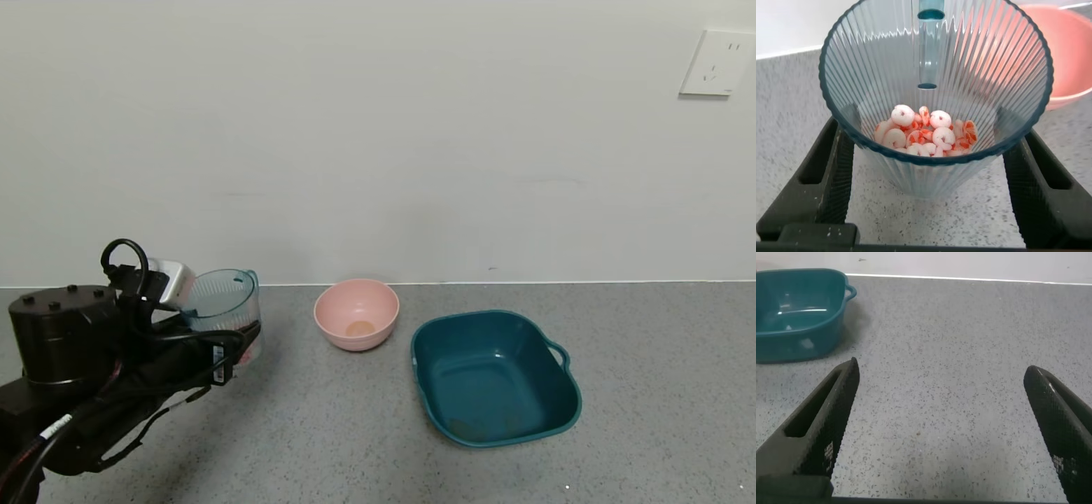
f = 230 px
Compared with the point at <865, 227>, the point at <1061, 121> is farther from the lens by 0.048 m.
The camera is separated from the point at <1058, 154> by 0.287 m.
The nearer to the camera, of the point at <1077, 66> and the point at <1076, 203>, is the point at <1076, 203>.
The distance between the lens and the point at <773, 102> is 0.357 m.
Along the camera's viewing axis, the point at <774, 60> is 0.405 m out.
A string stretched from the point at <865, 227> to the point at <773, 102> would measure 0.260 m.
